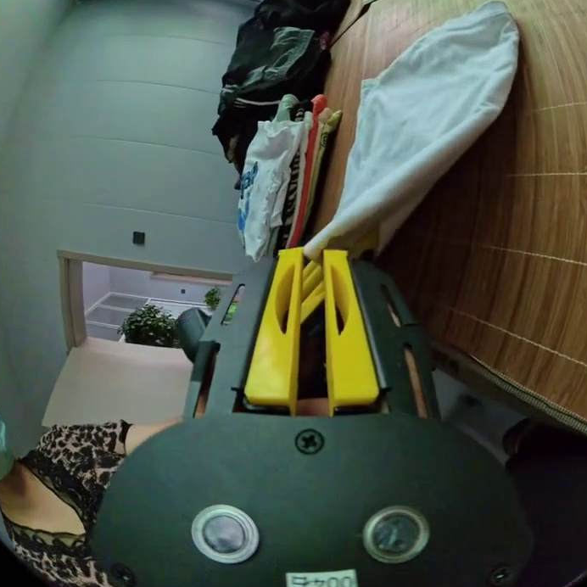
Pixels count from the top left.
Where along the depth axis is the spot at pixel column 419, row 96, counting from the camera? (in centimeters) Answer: Depth: 21.2 cm.
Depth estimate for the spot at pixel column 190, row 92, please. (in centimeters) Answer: 146.8 cm.
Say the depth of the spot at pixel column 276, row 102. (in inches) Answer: Close to 25.6 in.
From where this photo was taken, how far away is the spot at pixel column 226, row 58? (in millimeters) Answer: Somewhere near 1421 mm.
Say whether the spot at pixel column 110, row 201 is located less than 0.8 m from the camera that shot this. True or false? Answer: False
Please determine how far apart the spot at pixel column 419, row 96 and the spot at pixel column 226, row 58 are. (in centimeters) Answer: It comes to 233.2 cm.
